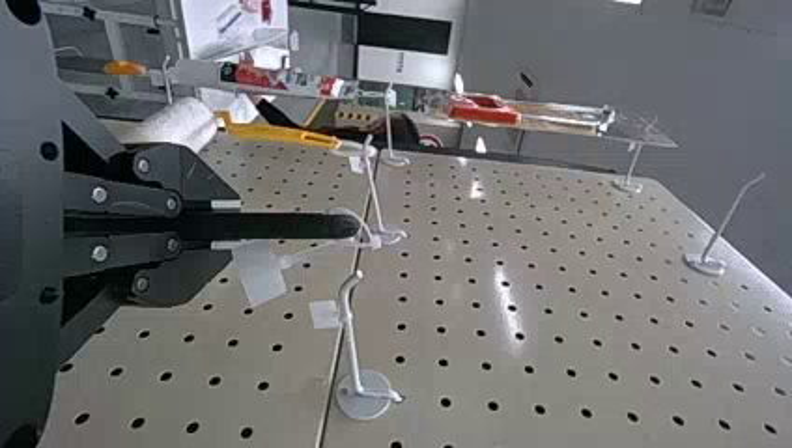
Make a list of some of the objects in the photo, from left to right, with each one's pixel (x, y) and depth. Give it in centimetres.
- white tape roll: [187, 122]; 32.5 cm
- yellow utility knife: [253, 131]; 33.1 cm
- white adhesive hook: [365, 394]; 24.0 cm
- white adhesive hook: [389, 157]; 53.9 cm
- white adhesive hook: [389, 236]; 38.8 cm
- red packaged tool: [471, 107]; 46.4 cm
- white adhesive hook: [626, 183]; 55.0 cm
- white adhesive hook: [703, 262]; 39.9 cm

